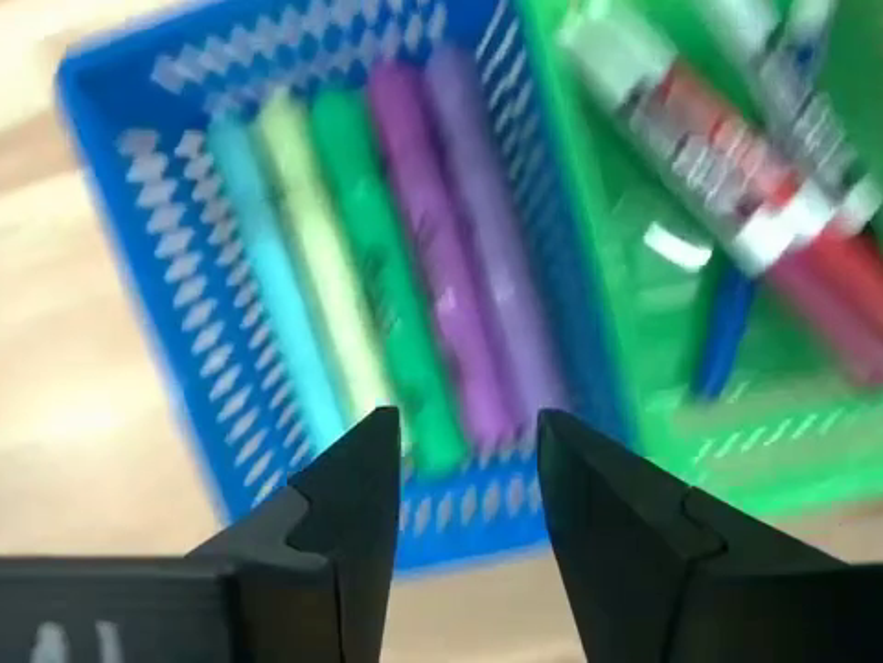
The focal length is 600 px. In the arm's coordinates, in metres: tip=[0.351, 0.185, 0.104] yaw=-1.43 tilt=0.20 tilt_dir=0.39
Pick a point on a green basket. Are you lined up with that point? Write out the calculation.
Green basket: at (806, 442)
Where the gripper would land: (470, 360)
Gap right in the picture ≈ 0.090 m
Gap up in the picture ≈ -0.018 m
Picture right, in the arm's axes = (cos(yaw), sin(yaw)) = (cos(-1.43), sin(-1.43)) = (0.140, -0.990)
Picture up, in the arm's axes = (-sin(yaw), cos(yaw)) = (0.990, 0.140)
Move = gap right · picture right + gap up · picture up = 0.090 · (0.140, -0.990) + (-0.018) · (0.990, 0.140) = (-0.005, -0.092) m
Goal = tip + move = (0.351, 0.185) + (-0.005, -0.092) = (0.346, 0.093) m
Length of the move = √((-0.005)² + (-0.092)²) = 0.092 m
Lined up (within 0.02 m)? 0.092 ≥ 0.02, so no
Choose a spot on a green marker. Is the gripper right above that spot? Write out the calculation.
Green marker: at (339, 120)
Where the gripper would land: (470, 360)
Gap right in the picture ≈ -0.038 m
Gap up in the picture ≈ 0.072 m
Picture right, in the arm's axes = (cos(yaw), sin(yaw)) = (cos(-1.43), sin(-1.43)) = (0.140, -0.990)
Picture up, in the arm's axes = (-sin(yaw), cos(yaw)) = (0.990, 0.140)
Move = gap right · picture right + gap up · picture up = -0.038 · (0.140, -0.990) + 0.072 · (0.990, 0.140) = (0.066, 0.048) m
Goal = tip + move = (0.351, 0.185) + (0.066, 0.048) = (0.417, 0.233) m
Length of the move = √(0.066² + 0.048²) = 0.082 m
Lined up (within 0.02 m)? 0.082 ≥ 0.02, so no
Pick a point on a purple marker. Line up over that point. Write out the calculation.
Purple marker: at (396, 85)
Where the gripper would land: (470, 360)
Gap right in the picture ≈ -0.022 m
Gap up in the picture ≈ 0.082 m
Picture right, in the arm's axes = (cos(yaw), sin(yaw)) = (cos(-1.43), sin(-1.43)) = (0.140, -0.990)
Picture up, in the arm's axes = (-sin(yaw), cos(yaw)) = (0.990, 0.140)
Move = gap right · picture right + gap up · picture up = -0.022 · (0.140, -0.990) + 0.082 · (0.990, 0.140) = (0.078, 0.033) m
Goal = tip + move = (0.351, 0.185) + (0.078, 0.033) = (0.429, 0.218) m
Length of the move = √(0.078² + 0.033²) = 0.085 m
Lined up before moving (within 0.02 m)? 0.085 ≥ 0.02, so no
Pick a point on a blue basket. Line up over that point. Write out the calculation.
Blue basket: at (172, 72)
Where the gripper would land: (470, 360)
Gap right in the picture ≈ -0.077 m
Gap up in the picture ≈ 0.081 m
Picture right, in the arm's axes = (cos(yaw), sin(yaw)) = (cos(-1.43), sin(-1.43)) = (0.140, -0.990)
Picture up, in the arm's axes = (-sin(yaw), cos(yaw)) = (0.990, 0.140)
Move = gap right · picture right + gap up · picture up = -0.077 · (0.140, -0.990) + 0.081 · (0.990, 0.140) = (0.069, 0.088) m
Goal = tip + move = (0.351, 0.185) + (0.069, 0.088) = (0.420, 0.273) m
Length of the move = √(0.069² + 0.088²) = 0.112 m
Lined up before moving (within 0.02 m)? 0.112 ≥ 0.02, so no
